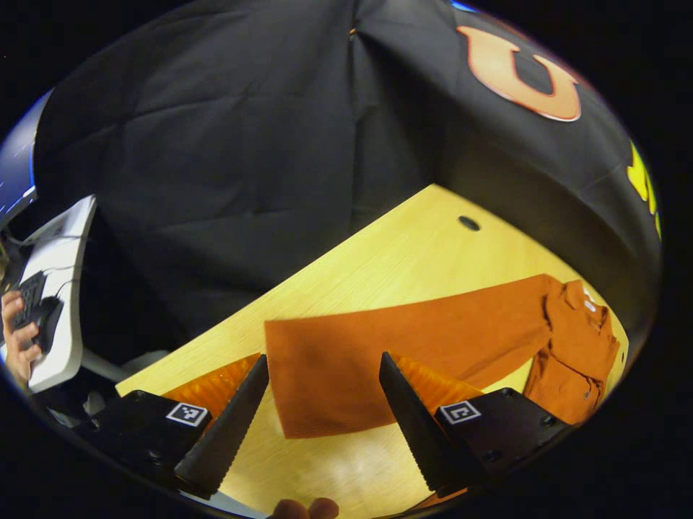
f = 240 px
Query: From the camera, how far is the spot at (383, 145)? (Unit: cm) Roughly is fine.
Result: Maybe 53 cm.
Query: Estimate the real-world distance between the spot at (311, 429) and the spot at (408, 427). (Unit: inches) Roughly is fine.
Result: About 3 in, straight-line.
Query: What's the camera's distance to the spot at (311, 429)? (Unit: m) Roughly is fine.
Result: I'd estimate 0.12 m.
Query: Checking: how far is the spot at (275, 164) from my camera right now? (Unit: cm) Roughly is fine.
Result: The spot at (275, 164) sits about 49 cm away.
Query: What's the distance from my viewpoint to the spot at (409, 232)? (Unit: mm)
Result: 339 mm.
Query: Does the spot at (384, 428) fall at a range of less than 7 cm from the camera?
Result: no
